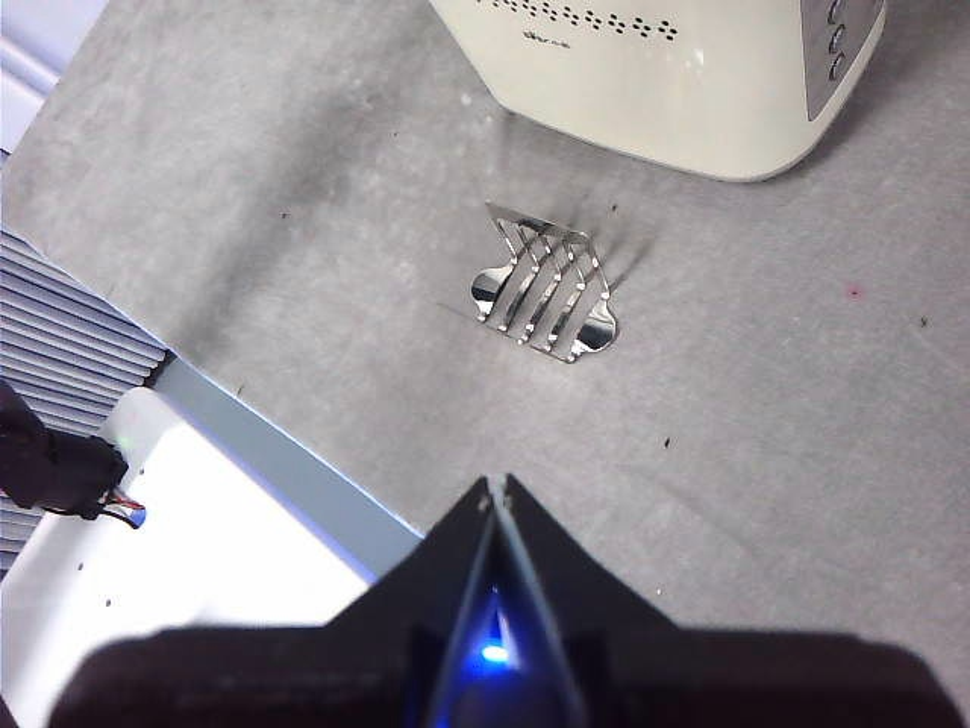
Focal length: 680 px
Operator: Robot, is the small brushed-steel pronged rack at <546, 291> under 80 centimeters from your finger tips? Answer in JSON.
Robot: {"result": true}
